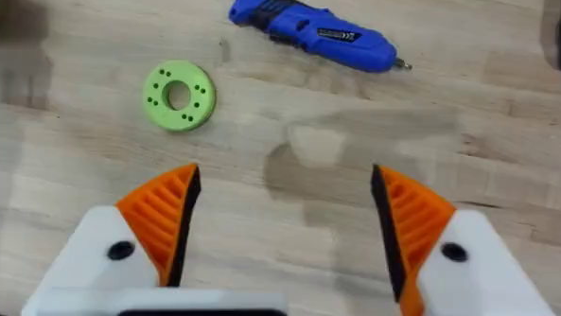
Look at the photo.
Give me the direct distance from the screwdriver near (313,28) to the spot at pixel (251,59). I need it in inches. 3.6in
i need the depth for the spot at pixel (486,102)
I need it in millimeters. 431mm
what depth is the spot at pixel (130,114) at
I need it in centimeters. 46.0cm
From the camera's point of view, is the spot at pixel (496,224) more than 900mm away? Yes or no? No
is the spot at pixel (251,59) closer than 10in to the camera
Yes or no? No
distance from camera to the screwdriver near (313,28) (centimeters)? 39.9cm
